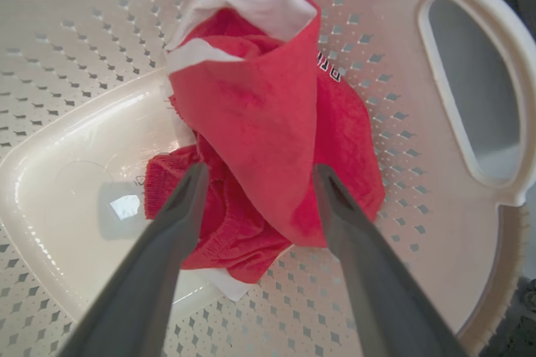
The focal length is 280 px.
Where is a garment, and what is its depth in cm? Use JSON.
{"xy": [281, 131], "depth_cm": 13.2}
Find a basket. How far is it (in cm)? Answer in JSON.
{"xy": [36, 42], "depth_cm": 13.3}
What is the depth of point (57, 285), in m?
0.21
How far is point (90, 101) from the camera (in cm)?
21.0
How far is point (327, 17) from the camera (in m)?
0.15
